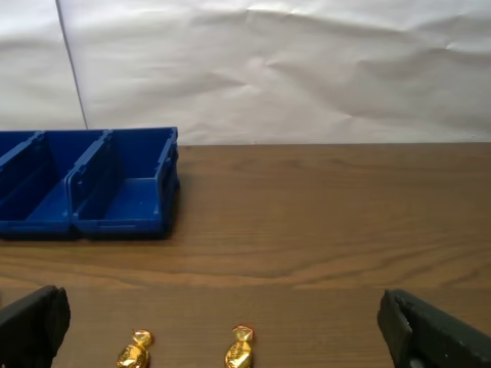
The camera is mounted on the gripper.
Operator: In which direction and by how much should the end effector translate sideways to align with the blue tray seen at column 67, row 180 (m)? Count right as positive.
Robot: -0.177
Operator: From the jaws, how far left or right is the gold candy seen at column 239, row 354 (m)? Count right as positive.
Robot: 0.008
Operator: Find the gripper-frame vertical offset from the pointing axis to the gold candy seen at column 239, row 354. Answer in m. Count down as positive.
Robot: 0.163
